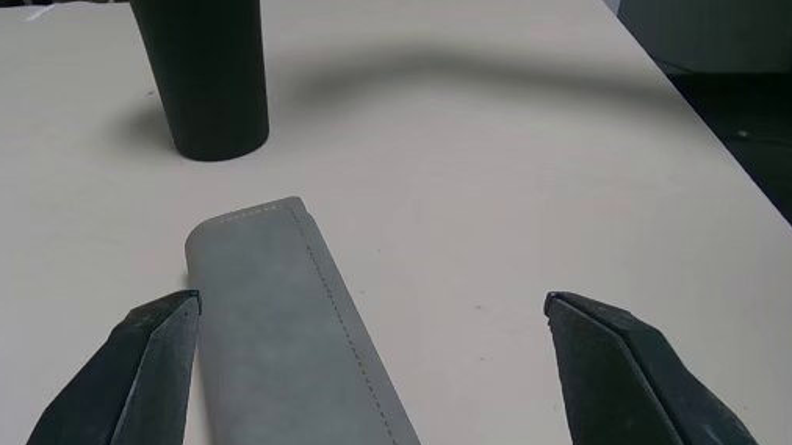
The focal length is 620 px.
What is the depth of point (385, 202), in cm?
31.9
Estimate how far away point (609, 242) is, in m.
0.28
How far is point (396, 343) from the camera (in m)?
0.24
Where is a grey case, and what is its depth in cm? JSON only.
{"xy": [315, 439], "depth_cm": 17.3}
